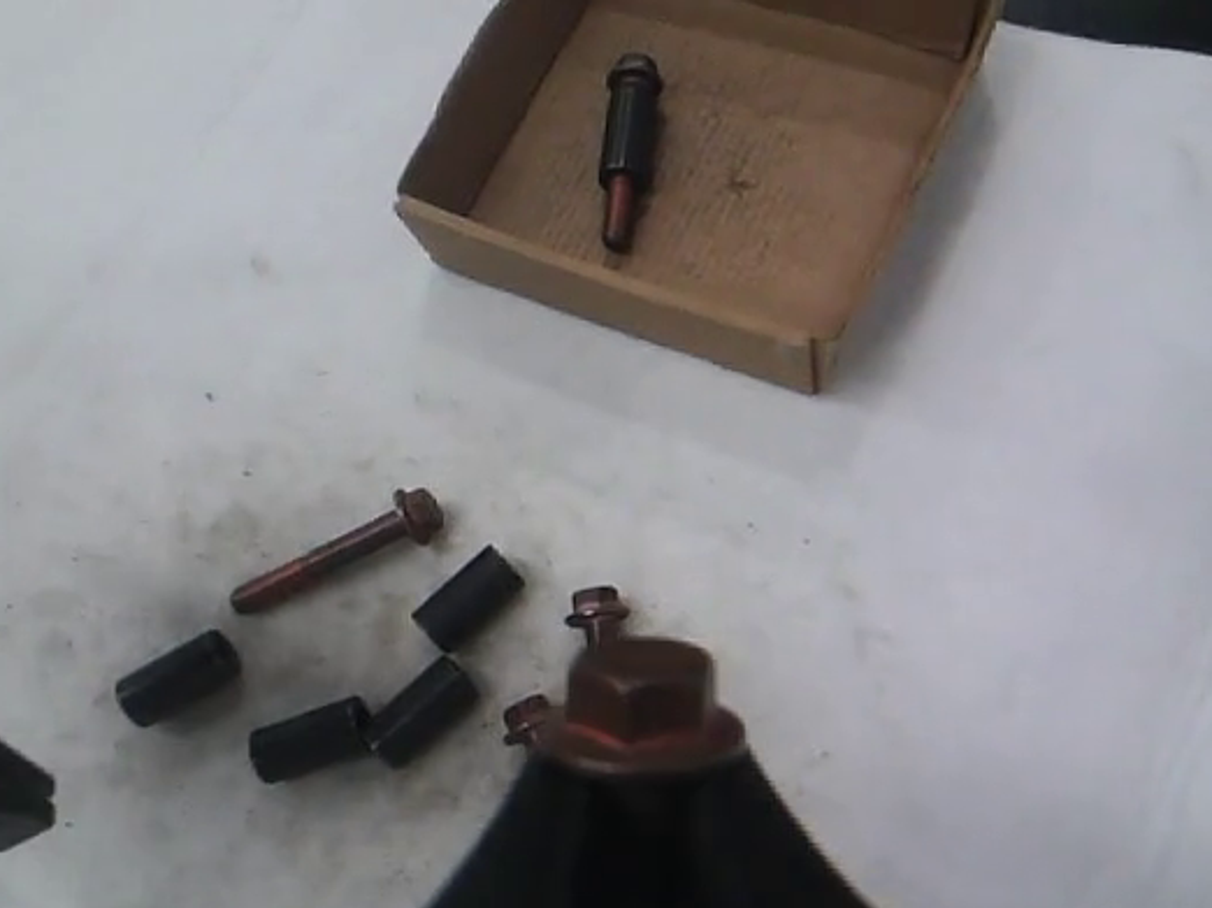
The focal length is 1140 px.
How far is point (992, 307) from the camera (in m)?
0.377
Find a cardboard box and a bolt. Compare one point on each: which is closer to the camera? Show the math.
Cardboard box: at (806, 110), depth ~ 41.2 cm
Bolt: at (414, 521), depth ~ 36.6 cm
Depths: 36.6 < 41.2
Answer: bolt
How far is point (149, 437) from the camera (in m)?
0.408
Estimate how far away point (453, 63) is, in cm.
44.5
